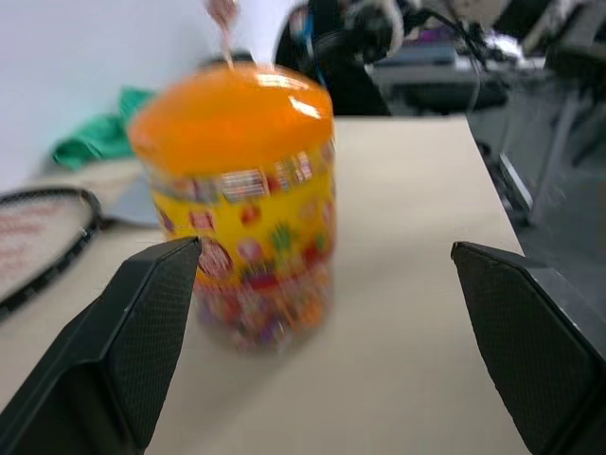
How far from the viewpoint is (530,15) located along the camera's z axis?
334 mm

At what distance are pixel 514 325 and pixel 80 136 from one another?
735 mm

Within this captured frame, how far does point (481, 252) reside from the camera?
0.09 meters

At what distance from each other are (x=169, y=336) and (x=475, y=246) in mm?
75

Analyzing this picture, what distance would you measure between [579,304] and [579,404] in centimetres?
1.6

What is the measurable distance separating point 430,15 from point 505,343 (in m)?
0.41

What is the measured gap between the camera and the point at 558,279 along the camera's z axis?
0.231ft

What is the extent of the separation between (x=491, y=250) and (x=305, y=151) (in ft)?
0.46

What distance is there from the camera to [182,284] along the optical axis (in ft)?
0.28

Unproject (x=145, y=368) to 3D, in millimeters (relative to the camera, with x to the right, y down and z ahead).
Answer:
(-28, 25, 67)

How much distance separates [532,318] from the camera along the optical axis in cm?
6.8

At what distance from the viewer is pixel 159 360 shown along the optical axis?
0.239ft

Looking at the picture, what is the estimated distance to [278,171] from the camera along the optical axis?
0.686ft

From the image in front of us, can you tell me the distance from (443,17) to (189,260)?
0.41 metres

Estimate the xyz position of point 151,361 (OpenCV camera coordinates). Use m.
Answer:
(-0.028, 0.025, 0.069)

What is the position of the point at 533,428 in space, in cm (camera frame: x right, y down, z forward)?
(4.2, 3.7, 6.7)

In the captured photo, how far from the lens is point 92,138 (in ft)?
2.18

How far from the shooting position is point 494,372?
0.264ft
